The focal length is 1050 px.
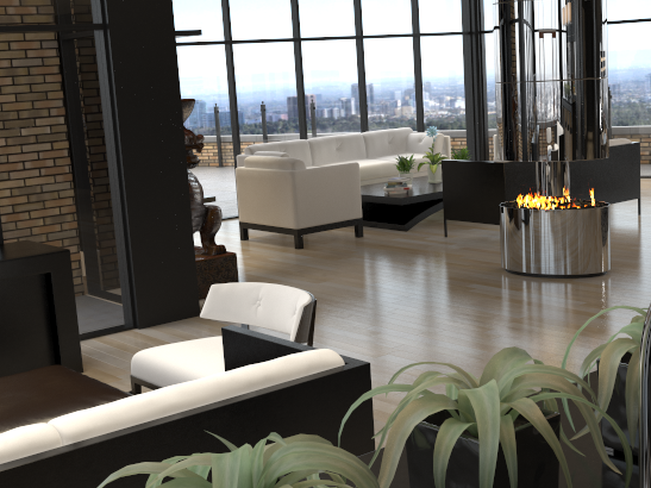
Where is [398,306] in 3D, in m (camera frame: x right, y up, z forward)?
(0.51, -0.44, 7.38)

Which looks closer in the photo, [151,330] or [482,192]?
[151,330]

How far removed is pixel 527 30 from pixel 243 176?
3748 mm

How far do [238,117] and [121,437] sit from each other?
32.0ft

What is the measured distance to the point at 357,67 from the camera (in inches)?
528

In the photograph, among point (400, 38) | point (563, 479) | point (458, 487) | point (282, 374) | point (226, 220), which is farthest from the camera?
point (400, 38)

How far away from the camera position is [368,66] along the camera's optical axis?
13.5 meters

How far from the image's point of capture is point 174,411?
9.76ft

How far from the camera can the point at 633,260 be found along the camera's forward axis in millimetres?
8449

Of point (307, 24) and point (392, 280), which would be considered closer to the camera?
point (392, 280)

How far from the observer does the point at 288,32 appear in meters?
12.7

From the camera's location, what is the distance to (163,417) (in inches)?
116

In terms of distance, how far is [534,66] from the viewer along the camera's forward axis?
772cm

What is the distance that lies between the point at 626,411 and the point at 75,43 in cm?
599

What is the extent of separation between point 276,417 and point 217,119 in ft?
30.6

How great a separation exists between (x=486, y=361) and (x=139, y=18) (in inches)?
127

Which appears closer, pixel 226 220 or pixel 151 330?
pixel 151 330

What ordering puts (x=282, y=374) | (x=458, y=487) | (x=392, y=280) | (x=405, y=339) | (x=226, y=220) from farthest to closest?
(x=226, y=220) > (x=392, y=280) > (x=405, y=339) > (x=282, y=374) > (x=458, y=487)

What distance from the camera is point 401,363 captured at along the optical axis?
5.97 m

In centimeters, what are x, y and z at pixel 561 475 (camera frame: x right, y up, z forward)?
(35, -34, 154)

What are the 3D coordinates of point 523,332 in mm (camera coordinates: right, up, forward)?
(1222, -549, 6452)

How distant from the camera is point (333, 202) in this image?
401 inches

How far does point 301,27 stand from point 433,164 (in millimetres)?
2577
